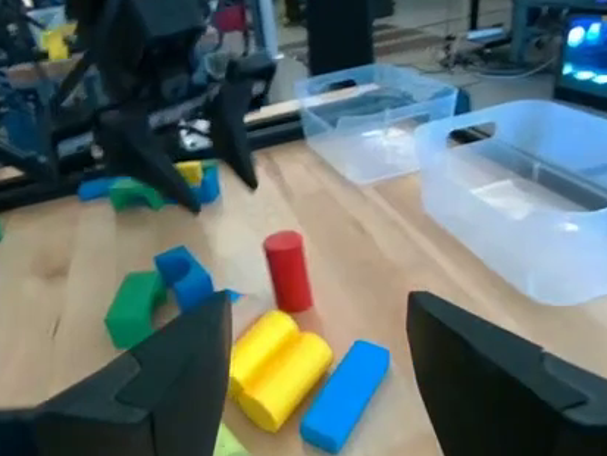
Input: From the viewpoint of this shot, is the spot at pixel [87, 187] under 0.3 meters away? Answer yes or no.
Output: No.
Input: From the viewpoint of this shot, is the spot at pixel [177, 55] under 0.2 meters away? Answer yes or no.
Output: No.
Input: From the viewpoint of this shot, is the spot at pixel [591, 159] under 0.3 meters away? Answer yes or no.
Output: No.
